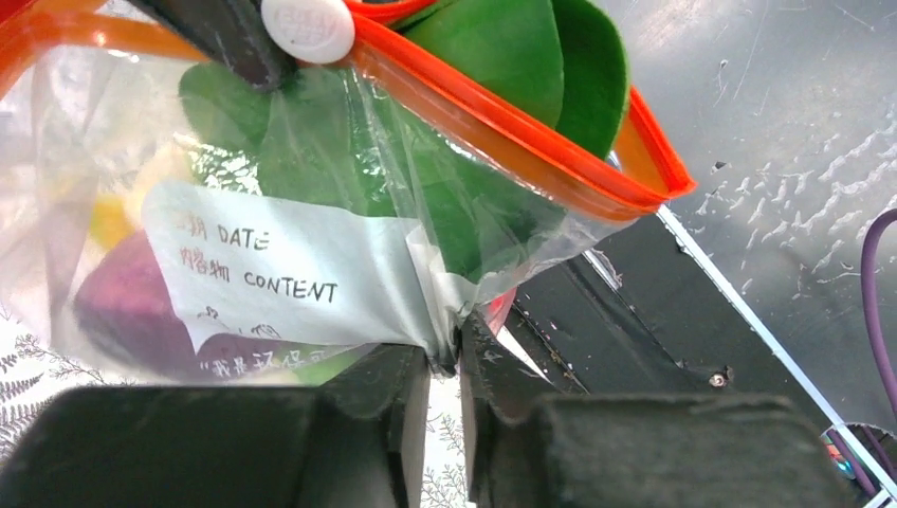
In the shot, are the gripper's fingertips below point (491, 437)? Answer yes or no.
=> No.
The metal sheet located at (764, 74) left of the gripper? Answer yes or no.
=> No.
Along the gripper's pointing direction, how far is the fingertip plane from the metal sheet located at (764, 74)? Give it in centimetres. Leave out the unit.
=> 23.5
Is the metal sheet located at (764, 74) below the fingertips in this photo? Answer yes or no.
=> No.
